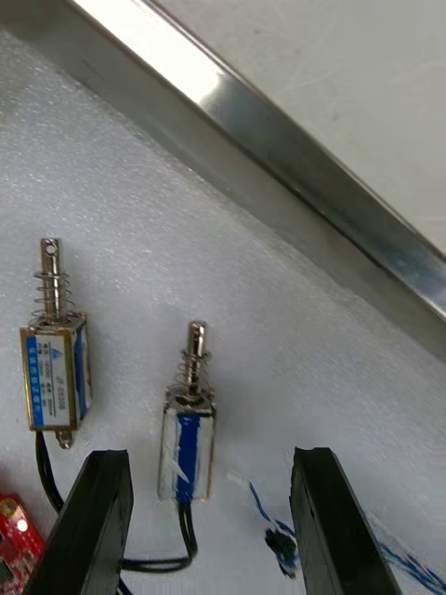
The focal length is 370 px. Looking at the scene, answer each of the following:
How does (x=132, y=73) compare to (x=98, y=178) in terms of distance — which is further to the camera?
(x=98, y=178)

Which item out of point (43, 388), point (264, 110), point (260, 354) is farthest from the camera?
point (260, 354)

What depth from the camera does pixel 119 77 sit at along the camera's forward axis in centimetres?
8.5

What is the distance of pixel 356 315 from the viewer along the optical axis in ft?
0.387

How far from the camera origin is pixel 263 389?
0.120 m

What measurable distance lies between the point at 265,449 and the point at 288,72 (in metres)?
0.119

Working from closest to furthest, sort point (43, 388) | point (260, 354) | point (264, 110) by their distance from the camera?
point (264, 110) → point (43, 388) → point (260, 354)

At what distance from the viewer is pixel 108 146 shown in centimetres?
10.2

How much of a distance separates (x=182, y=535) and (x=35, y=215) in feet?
0.381

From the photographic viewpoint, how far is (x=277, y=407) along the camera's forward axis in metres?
0.121

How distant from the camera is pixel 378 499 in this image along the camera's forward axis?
0.131 m

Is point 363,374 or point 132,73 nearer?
point 132,73

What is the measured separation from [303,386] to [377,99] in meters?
0.092

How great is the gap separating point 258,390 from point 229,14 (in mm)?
112

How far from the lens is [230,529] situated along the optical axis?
0.423 ft

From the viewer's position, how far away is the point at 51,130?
100mm

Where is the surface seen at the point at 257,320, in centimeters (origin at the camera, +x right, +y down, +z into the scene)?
(1.4, 1.0, 11.5)

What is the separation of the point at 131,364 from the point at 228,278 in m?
0.041

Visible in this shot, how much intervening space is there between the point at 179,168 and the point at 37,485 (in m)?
0.112

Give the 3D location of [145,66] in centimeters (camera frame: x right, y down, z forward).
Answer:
(-1.4, -4.6, 7.4)

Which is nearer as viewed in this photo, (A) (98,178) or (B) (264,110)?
(B) (264,110)

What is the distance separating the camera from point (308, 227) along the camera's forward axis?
0.355ft

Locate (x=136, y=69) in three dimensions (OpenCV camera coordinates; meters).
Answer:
(-0.016, -0.046, 0.076)
